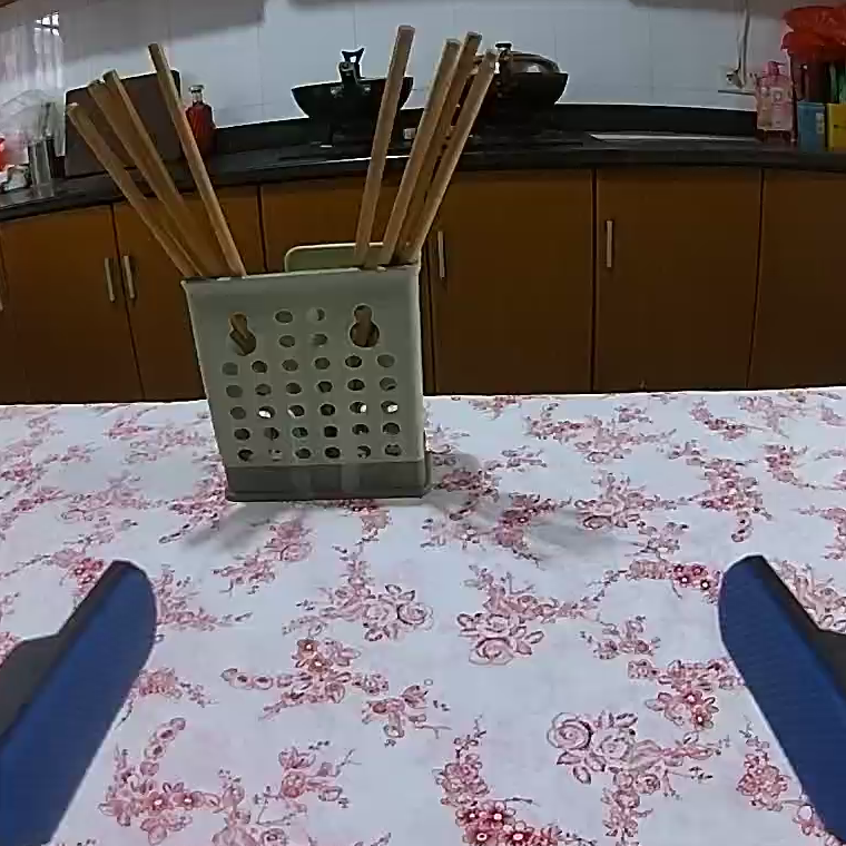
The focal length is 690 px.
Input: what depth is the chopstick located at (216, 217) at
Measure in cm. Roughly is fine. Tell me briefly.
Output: 33 cm.
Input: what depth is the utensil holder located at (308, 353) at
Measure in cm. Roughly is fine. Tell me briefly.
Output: 37 cm.
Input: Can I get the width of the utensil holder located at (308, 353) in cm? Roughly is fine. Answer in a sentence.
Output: My estimate is 13 cm.
